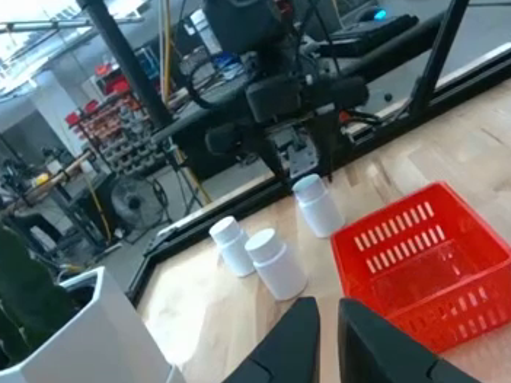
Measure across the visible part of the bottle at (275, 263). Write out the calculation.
Actual size ≈ 4.0 cm
Endpoints: (260, 273), (292, 254)
Size in the image = √((292 - 260)² + (273 - 254)²) = 37 px
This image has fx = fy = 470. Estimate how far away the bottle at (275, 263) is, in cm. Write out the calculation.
Distance from the camera = focal length · actual size / size in the image = 470 · 4.0 / 37 = 50.8 cm
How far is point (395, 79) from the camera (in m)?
1.098
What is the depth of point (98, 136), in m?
3.669
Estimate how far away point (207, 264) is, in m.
0.717
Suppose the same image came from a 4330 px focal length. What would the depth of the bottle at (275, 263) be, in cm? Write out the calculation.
Distance from the camera = focal length · actual size / size in the image = 4330 · 4.0 / 37 = 468.1 cm
